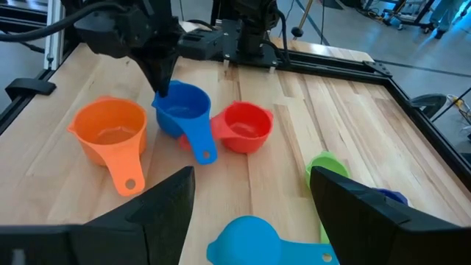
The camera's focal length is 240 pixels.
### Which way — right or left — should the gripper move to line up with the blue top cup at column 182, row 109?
left

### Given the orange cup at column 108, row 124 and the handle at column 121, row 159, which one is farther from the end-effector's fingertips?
the orange cup

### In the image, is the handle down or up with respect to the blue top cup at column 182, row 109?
down

